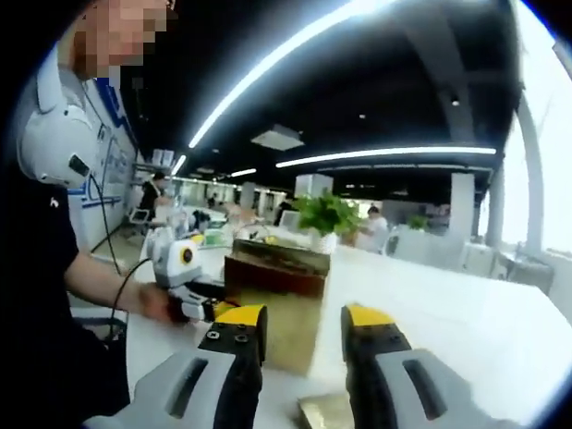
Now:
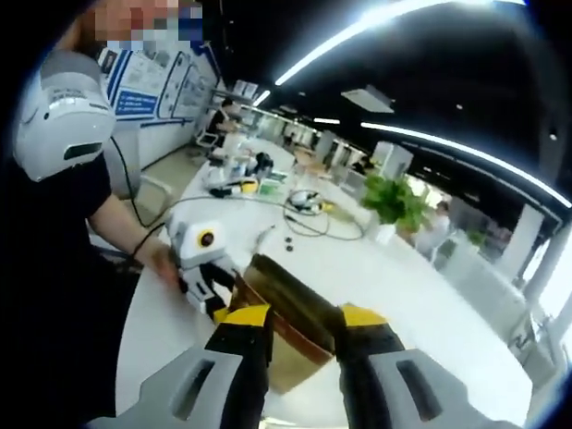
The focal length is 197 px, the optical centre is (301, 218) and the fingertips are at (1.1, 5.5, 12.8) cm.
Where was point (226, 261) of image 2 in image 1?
[206, 277]
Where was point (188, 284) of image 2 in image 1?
[181, 297]
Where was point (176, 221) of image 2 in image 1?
[158, 246]
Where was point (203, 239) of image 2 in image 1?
[185, 256]
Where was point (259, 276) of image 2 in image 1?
[248, 256]
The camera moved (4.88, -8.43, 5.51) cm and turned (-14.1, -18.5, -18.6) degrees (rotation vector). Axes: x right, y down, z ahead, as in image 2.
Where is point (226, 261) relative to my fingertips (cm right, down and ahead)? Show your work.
In image 1: (206, 277)
Lens distortion: significant, but it mostly cancels in the depth
Corrected for the turn = (206, 277) rotated by (14.1, 18.5, 18.6) degrees = (272, 205)
Shift in y = 205 − 261 = -56 px
Pixels from centre = 205 − 218 = -13 px
Depth = (focal length × move down − pixels from centre × move ahead) / shift = (197 × (-8.43) − (-13) × 5.51) / (-56) = (-1660.71 − (-71.63)) / (-56) = -1589.08 / (-56) = 28.4 cm
Right of the camera ≈ -11.5 cm
Down from the camera ≈ 6.6 cm
From the fingertips = (right, down, depth) − fingertips = (-11.5, 6.6, 28.4) − (1.1, 5.5, 12.8) = (-12.6, 1.1, 15.6) cm
Between the fingers? no
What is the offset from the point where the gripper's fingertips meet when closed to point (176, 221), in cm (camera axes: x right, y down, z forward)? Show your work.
In image 1: (158, 246)
Lens distortion: too large to triangulate
Depth by eye ≈ 22.9 cm
Right of the camera ≈ -16.9 cm
Down from the camera ≈ 0.4 cm
From the fingertips = (right, down, depth) − fingertips = (-16.9, 0.4, 22.9) − (1.1, 5.5, 12.8) = (-18.0, -5.1, 10.1) cm
Between the fingers? no
